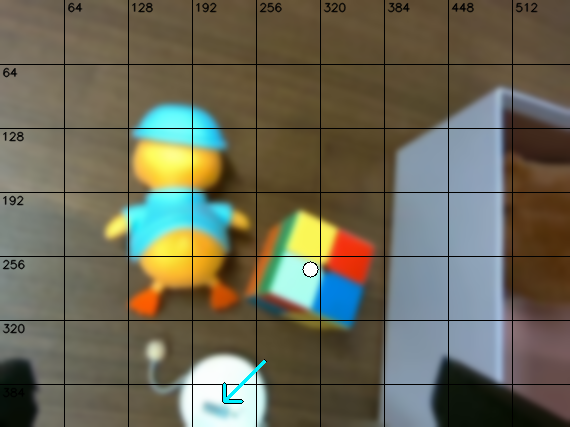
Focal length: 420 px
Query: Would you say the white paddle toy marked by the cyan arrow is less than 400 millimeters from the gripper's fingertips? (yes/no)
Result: yes
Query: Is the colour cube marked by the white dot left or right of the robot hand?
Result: right
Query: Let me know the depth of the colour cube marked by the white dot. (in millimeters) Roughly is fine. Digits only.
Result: 222
